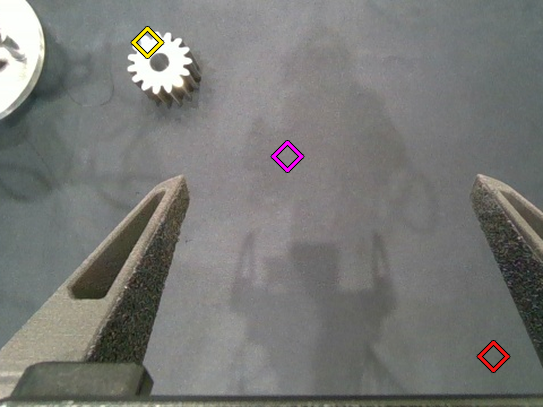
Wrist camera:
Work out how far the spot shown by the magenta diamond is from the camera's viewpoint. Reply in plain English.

Maybe 30.9cm.

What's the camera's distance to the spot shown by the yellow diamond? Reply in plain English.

Close to 29.2cm.

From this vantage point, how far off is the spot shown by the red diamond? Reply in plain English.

It's roughly 28.5cm from the lens.

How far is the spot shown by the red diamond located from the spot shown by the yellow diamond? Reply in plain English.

That's roughly 37.4cm.

